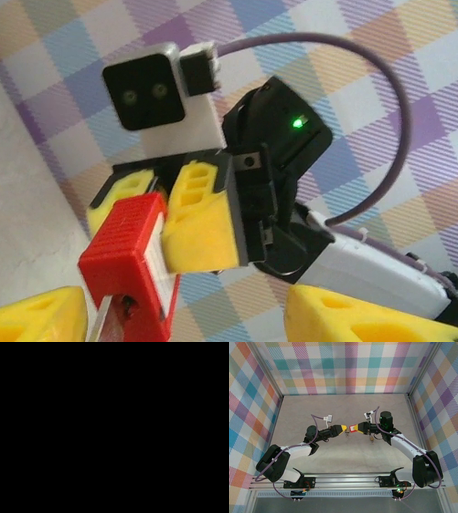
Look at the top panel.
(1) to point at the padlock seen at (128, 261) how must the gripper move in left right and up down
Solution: Needs 17 millimetres to the left and 1 millimetre up to point at the padlock seen at (128, 261).
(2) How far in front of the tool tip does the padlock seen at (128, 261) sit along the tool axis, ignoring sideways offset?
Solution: Around 17 millimetres to go.
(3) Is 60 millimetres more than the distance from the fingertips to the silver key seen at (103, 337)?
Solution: Yes.
